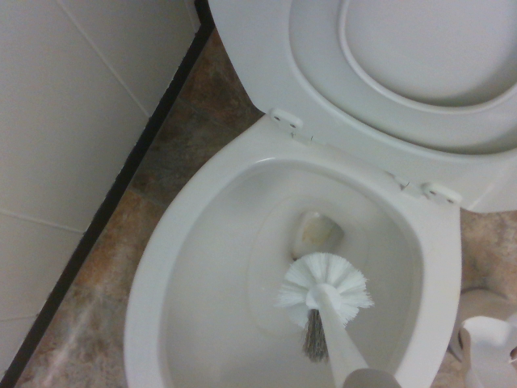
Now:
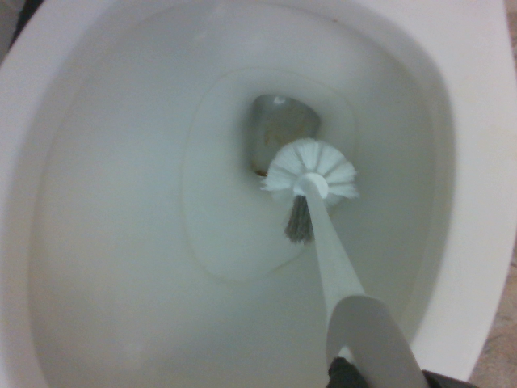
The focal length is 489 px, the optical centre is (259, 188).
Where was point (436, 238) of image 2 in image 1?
[400, 309]
